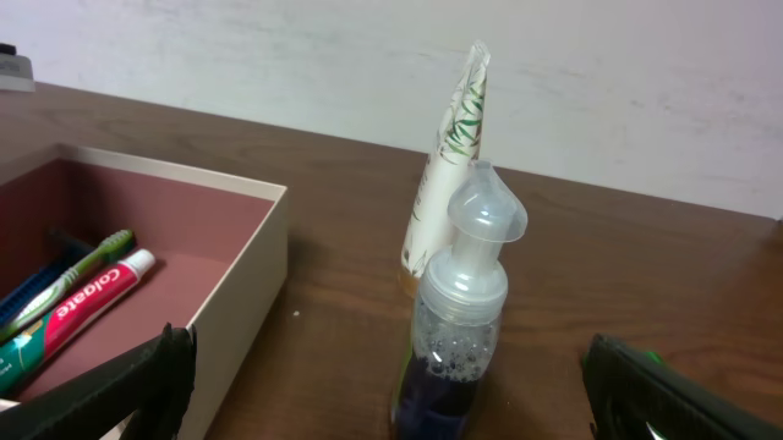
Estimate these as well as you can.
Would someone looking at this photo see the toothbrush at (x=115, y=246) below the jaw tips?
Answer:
no
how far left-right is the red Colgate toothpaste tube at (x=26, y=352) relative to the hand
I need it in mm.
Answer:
left: 217 millimetres
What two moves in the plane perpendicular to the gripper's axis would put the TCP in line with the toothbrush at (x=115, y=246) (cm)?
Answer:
left: 21.5 centimetres; down: 7.7 centimetres
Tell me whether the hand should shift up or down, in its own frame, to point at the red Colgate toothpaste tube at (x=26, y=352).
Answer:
down
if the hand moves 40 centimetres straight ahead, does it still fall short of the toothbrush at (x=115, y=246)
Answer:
no
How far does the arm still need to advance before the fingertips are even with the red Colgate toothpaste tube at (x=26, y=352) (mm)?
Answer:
approximately 107 millimetres
